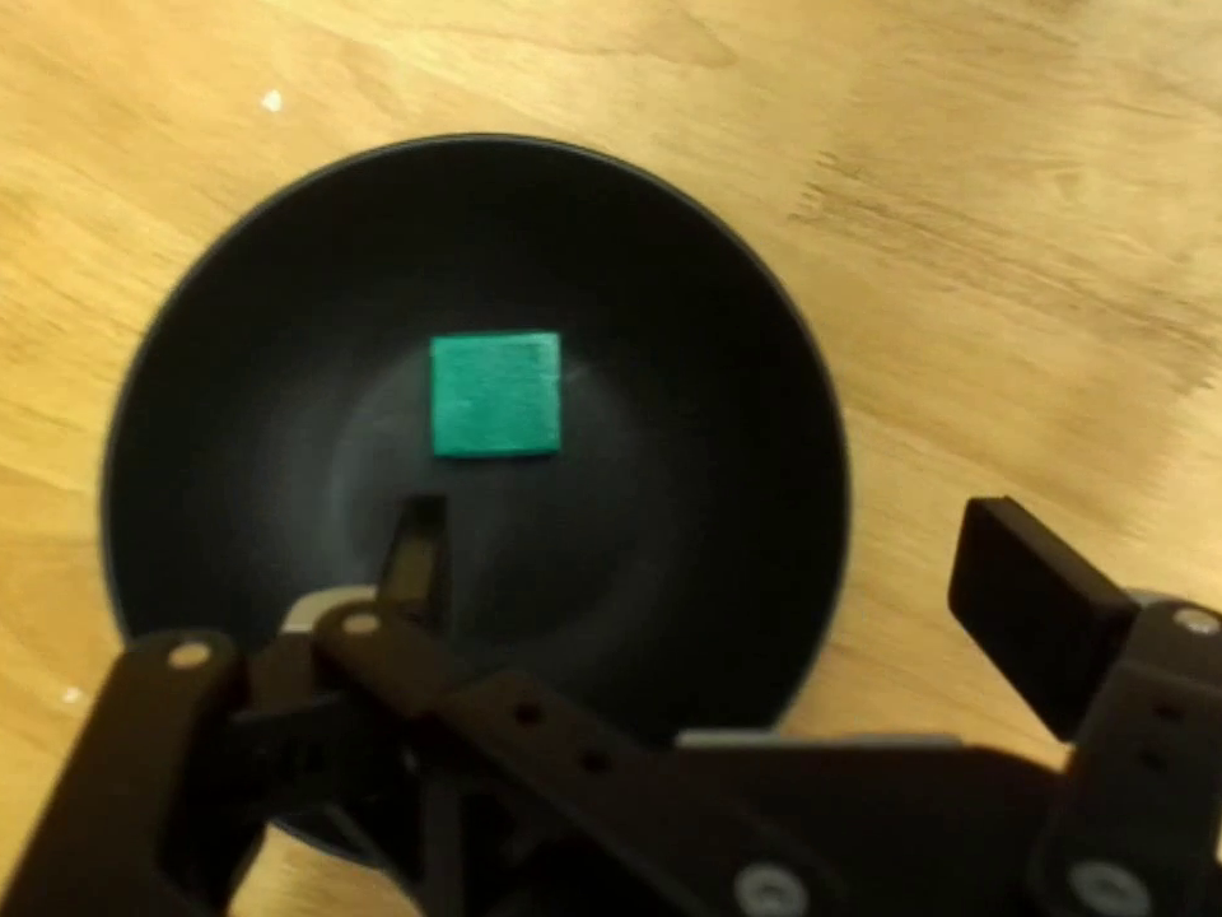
Q: For the bowl, is its width over 3 inches? Answer yes or no.
A: yes
